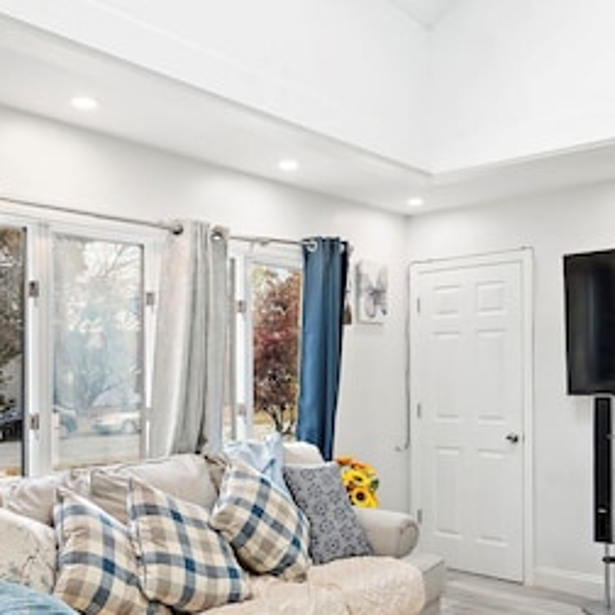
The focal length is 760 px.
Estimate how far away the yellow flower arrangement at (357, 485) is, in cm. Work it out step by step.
Edge pixels: (352, 456), (368, 508)
True span ~ 30.1 cm
Apparent span = sqrt((368 - 352)**2 + (508 - 456)**2) = 54 px
Distance from the camera = focal length * true span / apparent span = 760 * 30.1 / 54 = 423.6 cm
